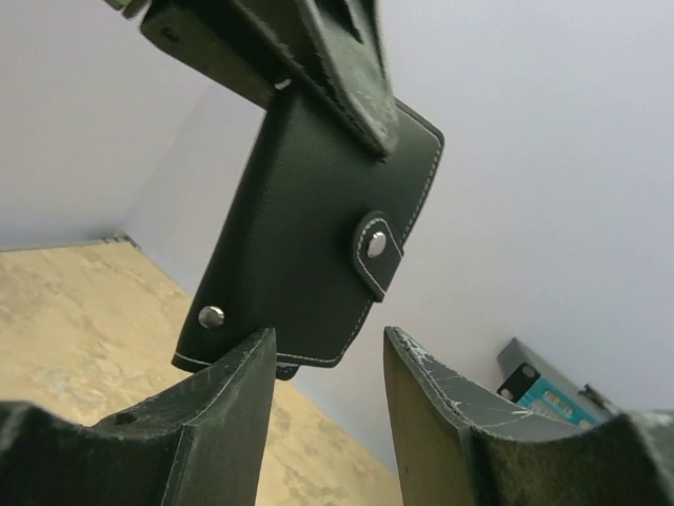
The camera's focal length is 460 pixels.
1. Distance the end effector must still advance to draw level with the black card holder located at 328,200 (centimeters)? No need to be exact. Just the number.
3
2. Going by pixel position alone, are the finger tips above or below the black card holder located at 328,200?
below
